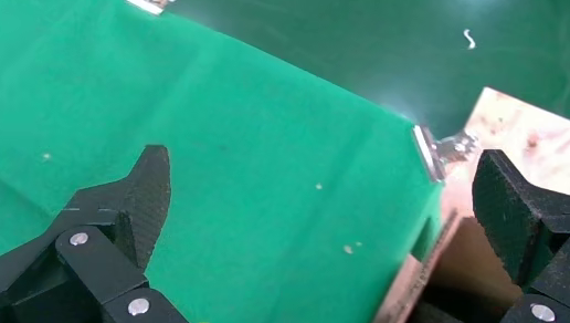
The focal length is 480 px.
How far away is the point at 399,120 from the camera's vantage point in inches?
21.86

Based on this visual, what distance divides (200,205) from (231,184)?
4.4 cm

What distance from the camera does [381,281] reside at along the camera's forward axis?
505 millimetres

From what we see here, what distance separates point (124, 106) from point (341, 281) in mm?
360

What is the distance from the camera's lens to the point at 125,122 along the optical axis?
2.071ft

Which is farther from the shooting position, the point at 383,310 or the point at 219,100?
the point at 219,100

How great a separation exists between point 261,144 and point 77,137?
25.2cm

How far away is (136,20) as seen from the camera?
0.688 meters

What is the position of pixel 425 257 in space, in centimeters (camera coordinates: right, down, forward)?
(14.5, 9.8, 49.8)

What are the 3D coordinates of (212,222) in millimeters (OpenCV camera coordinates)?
(-83, 70, 561)

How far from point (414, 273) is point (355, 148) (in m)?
0.151

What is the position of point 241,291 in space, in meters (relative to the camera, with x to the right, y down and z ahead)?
(-0.047, 0.139, 0.529)

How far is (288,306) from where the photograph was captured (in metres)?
0.516

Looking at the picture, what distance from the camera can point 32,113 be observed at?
0.672 m

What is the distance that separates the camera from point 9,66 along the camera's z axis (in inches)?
28.02

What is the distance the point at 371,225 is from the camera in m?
0.524

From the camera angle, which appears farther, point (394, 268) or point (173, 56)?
point (173, 56)

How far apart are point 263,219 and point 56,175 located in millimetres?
283

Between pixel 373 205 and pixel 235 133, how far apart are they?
188mm

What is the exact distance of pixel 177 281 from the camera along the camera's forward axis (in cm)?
54.7
